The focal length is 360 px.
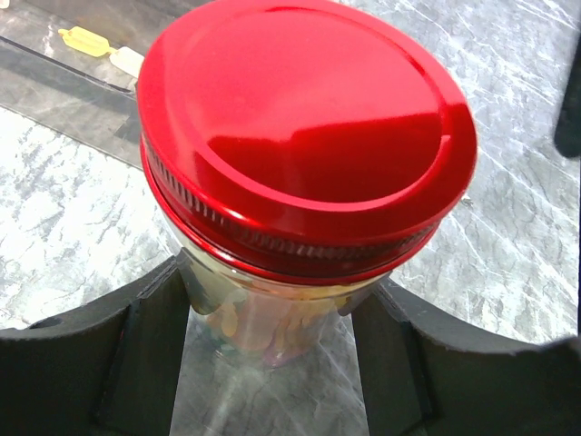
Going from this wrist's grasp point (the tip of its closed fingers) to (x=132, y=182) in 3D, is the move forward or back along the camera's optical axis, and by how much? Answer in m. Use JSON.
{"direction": "forward", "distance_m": 0.043}

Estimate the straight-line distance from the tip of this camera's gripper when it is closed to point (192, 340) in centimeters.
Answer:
5.2

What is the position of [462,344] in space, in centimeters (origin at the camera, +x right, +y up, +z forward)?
(3.1, -2.2, 6.4)

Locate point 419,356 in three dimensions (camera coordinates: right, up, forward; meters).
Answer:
(0.027, -0.028, 0.072)

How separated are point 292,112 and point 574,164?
278 mm

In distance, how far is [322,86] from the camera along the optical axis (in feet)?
0.22

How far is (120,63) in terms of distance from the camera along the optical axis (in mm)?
231

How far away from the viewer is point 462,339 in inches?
2.74

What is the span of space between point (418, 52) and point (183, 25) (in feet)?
0.16

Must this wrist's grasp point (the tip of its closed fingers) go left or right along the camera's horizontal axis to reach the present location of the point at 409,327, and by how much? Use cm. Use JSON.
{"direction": "right", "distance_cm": 3.3}

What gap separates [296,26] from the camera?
73 millimetres

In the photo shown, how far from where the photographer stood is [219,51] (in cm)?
6.7

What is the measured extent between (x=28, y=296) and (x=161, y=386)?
93 mm

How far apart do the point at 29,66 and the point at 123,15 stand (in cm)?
7.9

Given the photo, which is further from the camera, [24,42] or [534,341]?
[24,42]

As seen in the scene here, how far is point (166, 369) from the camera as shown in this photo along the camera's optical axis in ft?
0.36

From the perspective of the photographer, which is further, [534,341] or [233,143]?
[534,341]

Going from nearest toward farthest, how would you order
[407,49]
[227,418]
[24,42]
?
[407,49] < [227,418] < [24,42]

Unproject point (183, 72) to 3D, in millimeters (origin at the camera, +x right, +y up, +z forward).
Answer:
(-19, 26, 63)

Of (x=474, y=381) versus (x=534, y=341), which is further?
(x=534, y=341)

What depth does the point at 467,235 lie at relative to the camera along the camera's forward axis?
206mm

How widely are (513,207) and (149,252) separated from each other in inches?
8.54

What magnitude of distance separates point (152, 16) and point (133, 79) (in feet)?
0.24

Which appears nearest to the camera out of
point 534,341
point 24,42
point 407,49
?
point 407,49

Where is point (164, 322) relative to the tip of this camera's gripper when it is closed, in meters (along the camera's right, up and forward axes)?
(-0.032, -0.013, -0.042)

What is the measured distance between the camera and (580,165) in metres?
0.25

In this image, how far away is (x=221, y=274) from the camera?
0.07m
